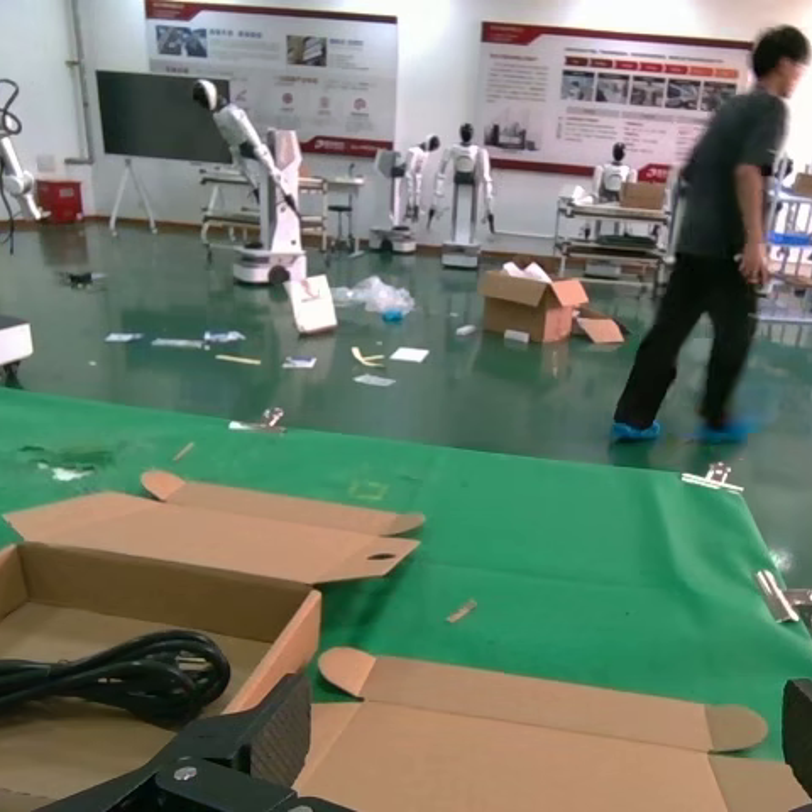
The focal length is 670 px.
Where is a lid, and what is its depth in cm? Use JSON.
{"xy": [163, 486], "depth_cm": 70.4}
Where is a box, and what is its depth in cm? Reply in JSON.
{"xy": [224, 562], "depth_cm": 51.1}
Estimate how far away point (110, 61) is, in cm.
611.9
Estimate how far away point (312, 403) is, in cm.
317.3
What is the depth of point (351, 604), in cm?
55.4
